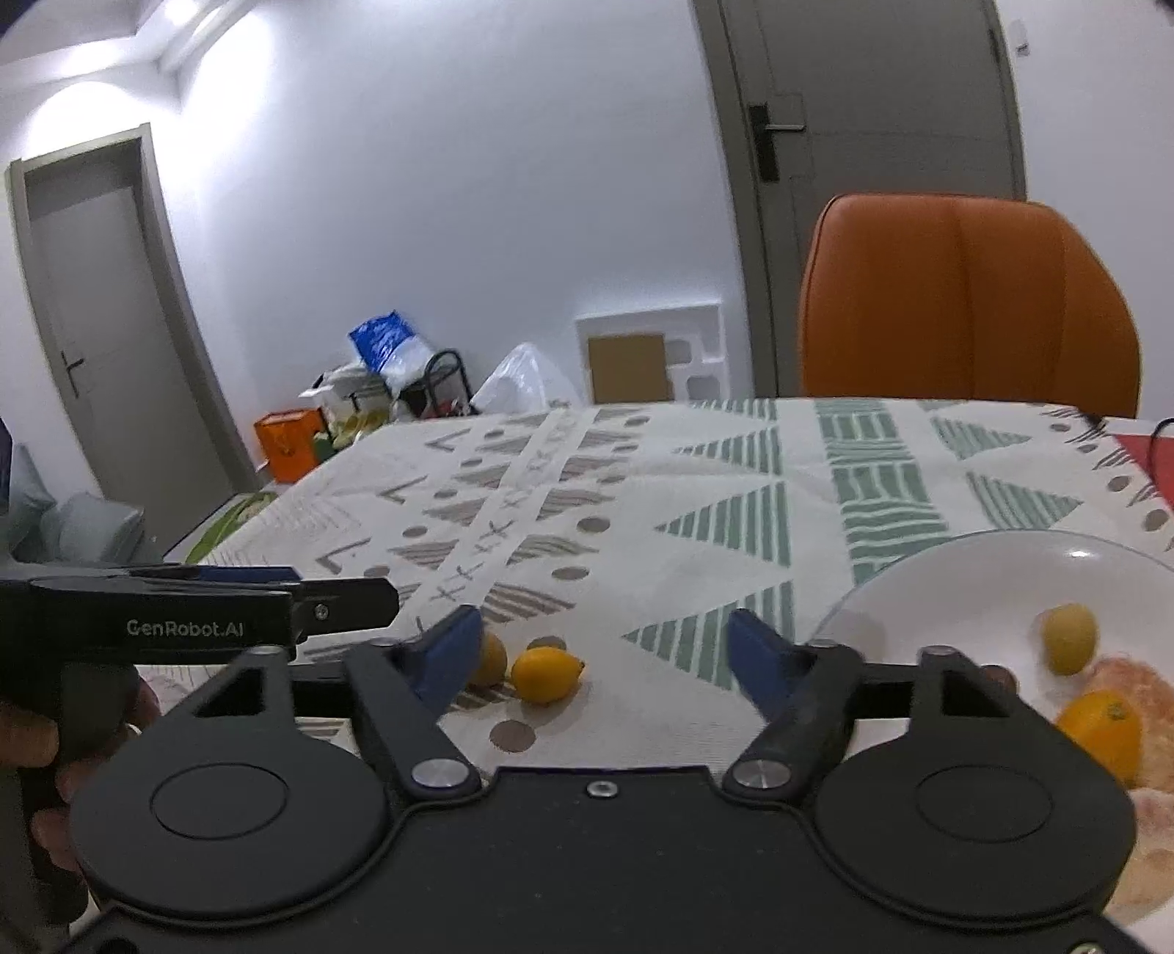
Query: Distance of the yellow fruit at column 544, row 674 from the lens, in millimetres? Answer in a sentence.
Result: The camera sees the yellow fruit at column 544, row 674 at a depth of 211 mm.
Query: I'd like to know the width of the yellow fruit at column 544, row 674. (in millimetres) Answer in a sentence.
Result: Width-wise, the yellow fruit at column 544, row 674 comes in at 27 mm.
